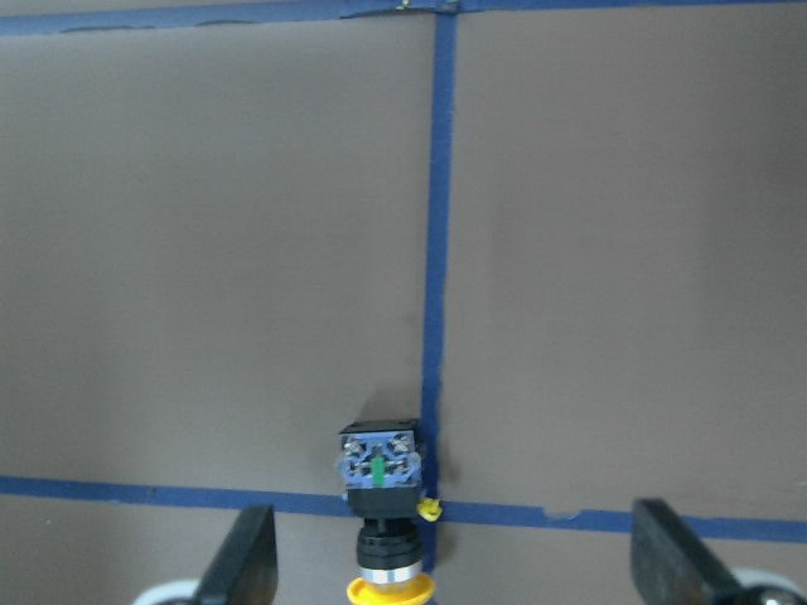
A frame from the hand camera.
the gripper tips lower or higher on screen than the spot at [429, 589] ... higher
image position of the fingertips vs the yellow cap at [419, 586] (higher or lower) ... higher
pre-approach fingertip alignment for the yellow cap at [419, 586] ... left 0.7 centimeters, then down 7.4 centimeters
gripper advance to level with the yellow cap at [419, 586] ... 8.6 centimeters
